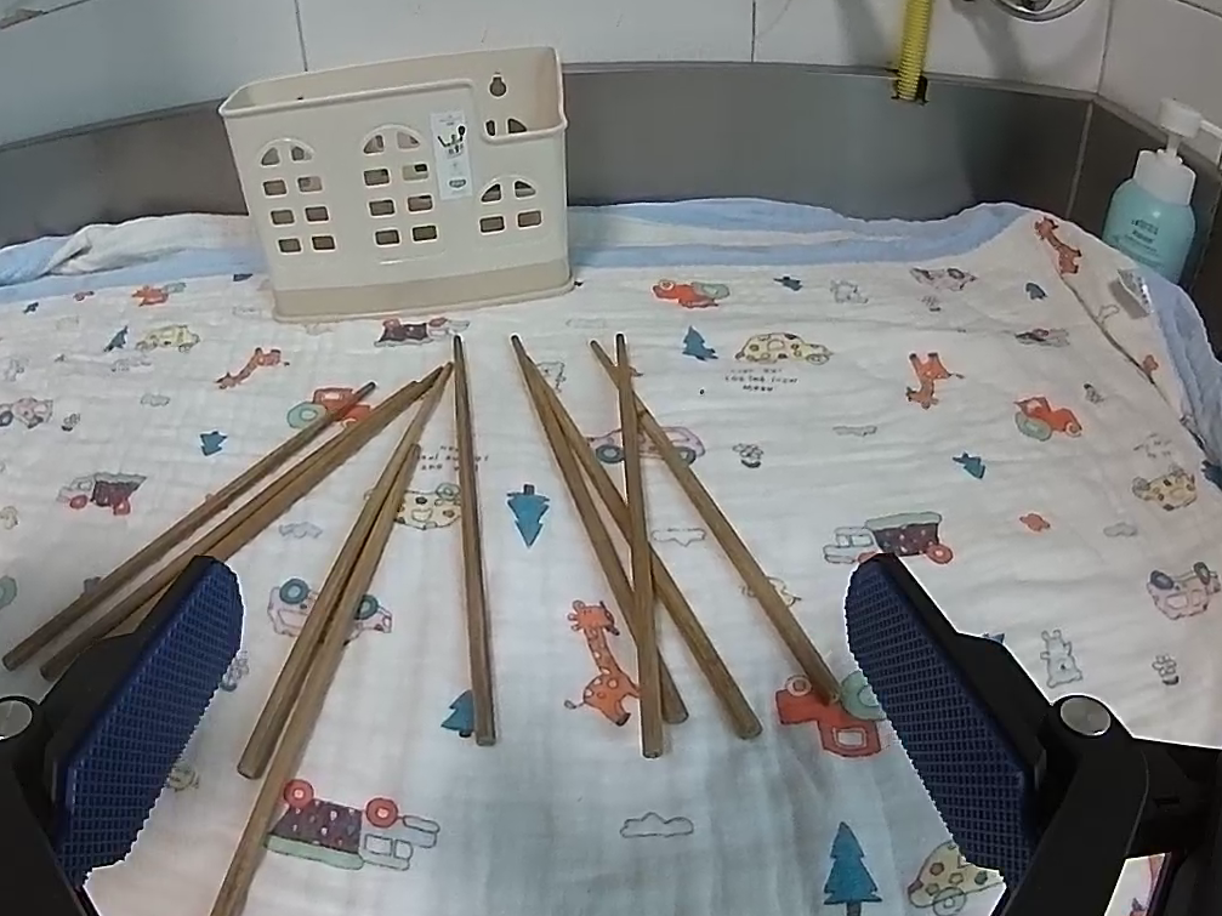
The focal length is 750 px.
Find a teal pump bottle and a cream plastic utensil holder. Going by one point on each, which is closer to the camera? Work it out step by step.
Teal pump bottle: at (1148, 220), depth ≈ 36.3 cm
Cream plastic utensil holder: at (401, 186), depth ≈ 40.8 cm
Depths: 36.3 < 40.8
Closer: teal pump bottle
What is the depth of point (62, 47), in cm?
49.4
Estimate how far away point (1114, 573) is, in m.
0.25
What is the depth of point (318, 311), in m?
0.46
